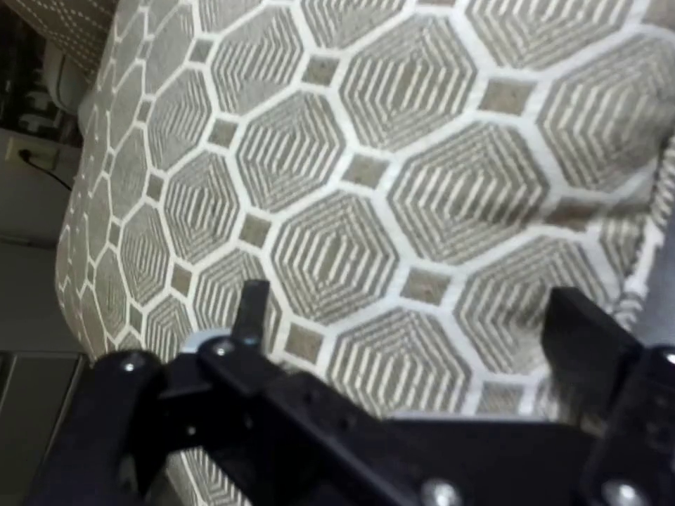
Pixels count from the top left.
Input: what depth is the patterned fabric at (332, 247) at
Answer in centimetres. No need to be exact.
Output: 19 centimetres
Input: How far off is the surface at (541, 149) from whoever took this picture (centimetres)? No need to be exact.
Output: 17 centimetres
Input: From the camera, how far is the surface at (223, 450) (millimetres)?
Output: 113 millimetres
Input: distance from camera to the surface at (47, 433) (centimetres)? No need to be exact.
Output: 109 centimetres
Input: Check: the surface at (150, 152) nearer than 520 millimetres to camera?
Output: Yes
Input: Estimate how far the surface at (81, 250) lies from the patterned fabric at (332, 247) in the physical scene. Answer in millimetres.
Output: 196 millimetres
